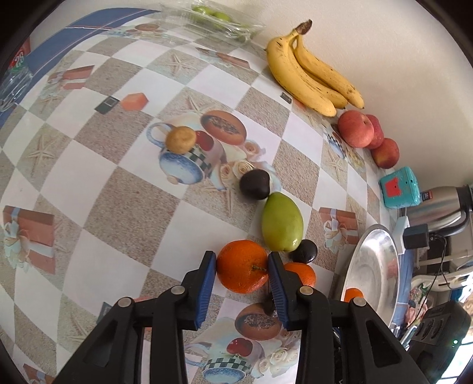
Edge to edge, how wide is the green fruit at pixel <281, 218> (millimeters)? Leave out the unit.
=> 37
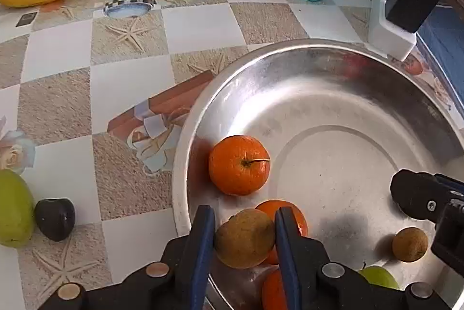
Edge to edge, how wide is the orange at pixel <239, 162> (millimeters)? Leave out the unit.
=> 36
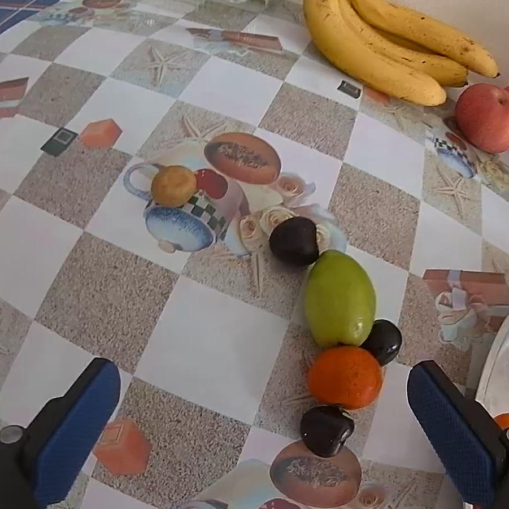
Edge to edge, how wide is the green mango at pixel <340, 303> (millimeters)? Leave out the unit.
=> 37
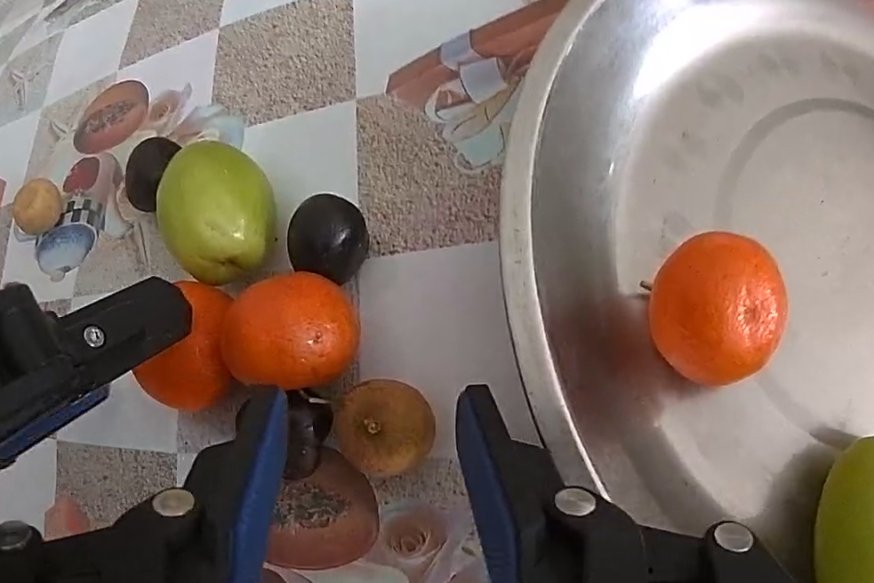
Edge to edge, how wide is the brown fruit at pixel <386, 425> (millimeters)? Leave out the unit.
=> 26
